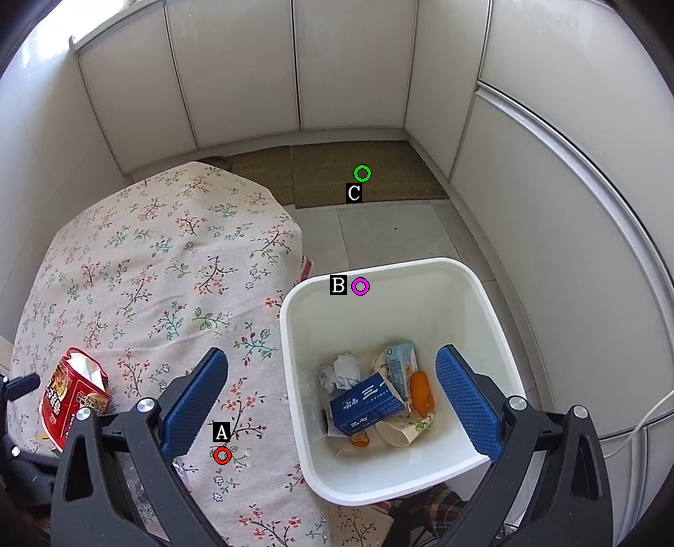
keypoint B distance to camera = 28 centimeters.
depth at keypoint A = 17 centimeters.
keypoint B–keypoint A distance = 22 centimeters.
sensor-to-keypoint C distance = 81 centimeters.
